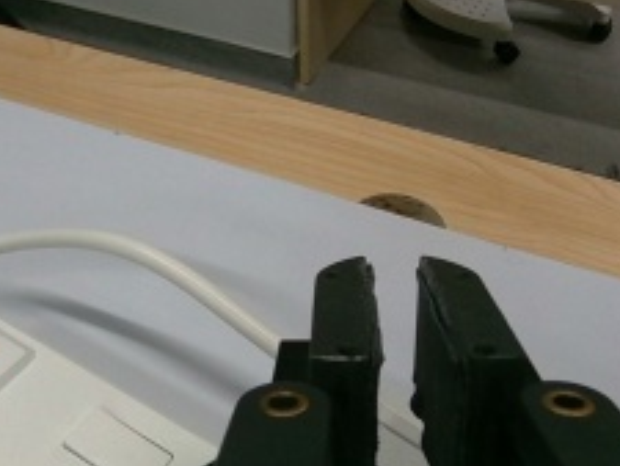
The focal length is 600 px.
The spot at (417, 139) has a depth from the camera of 35.6 cm.
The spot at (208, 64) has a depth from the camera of 153.1 cm.
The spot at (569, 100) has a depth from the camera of 155.5 cm.
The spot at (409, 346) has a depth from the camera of 22.3 cm.
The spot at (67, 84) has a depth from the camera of 38.9 cm.
